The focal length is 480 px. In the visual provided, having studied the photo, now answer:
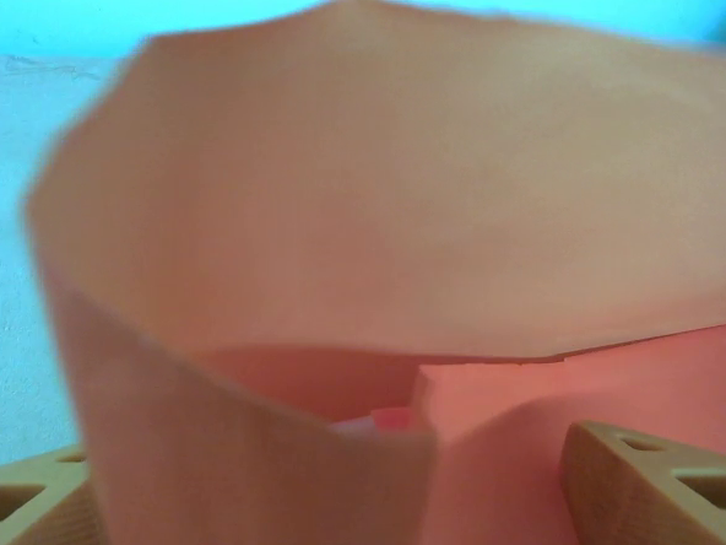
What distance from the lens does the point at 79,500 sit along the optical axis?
6.9 centimetres

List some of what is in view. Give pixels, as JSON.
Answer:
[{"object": "box", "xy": [386, 419]}]

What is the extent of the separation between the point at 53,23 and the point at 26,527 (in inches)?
20.20

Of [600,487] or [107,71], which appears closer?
[600,487]

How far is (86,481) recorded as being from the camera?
0.233ft

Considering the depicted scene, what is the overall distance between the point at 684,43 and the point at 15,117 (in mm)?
770

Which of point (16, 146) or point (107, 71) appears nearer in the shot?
point (16, 146)

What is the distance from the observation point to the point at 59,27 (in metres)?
0.432

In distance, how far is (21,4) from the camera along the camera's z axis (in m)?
0.412

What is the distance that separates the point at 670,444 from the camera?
8.0 centimetres

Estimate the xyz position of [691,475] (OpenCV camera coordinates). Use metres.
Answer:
(0.049, 0.030, 0.071)

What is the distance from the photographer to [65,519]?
2.60 inches

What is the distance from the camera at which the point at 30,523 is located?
0.197 feet

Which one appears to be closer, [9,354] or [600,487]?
[600,487]

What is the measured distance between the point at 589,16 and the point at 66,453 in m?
0.673

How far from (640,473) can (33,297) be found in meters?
0.293

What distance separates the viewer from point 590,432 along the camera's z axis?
0.281 ft

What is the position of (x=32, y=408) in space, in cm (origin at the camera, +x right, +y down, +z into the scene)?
(-15.9, 6.5, 22.3)
